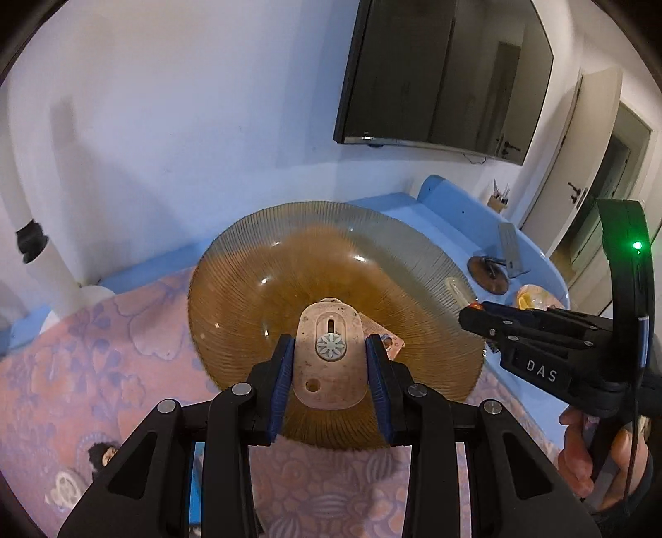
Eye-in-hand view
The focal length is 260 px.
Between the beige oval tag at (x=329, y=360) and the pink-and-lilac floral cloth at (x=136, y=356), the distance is 21 centimeters.
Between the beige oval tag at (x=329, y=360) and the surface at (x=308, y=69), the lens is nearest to the beige oval tag at (x=329, y=360).
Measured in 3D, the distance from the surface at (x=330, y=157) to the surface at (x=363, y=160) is 8 centimeters.
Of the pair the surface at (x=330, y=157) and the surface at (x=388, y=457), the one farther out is the surface at (x=330, y=157).
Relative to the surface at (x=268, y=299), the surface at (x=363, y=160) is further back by 18 centimeters.
